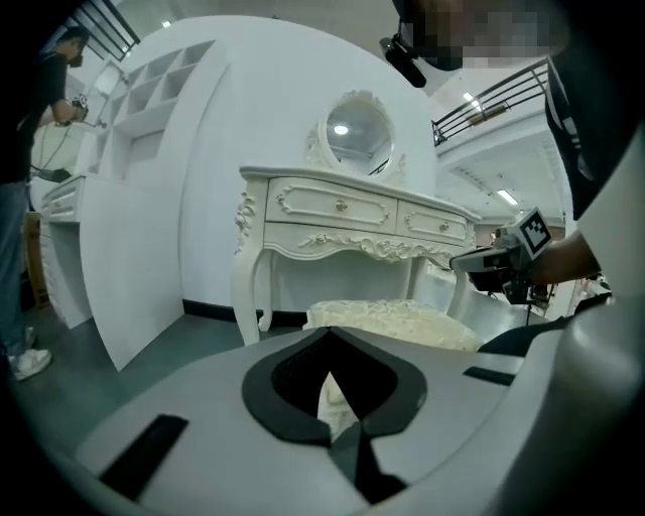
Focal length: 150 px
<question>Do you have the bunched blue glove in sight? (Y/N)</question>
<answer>N</answer>
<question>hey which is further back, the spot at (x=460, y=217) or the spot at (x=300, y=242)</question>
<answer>My answer is the spot at (x=460, y=217).</answer>
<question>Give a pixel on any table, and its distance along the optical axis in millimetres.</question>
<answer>(x=343, y=218), 317 mm</answer>
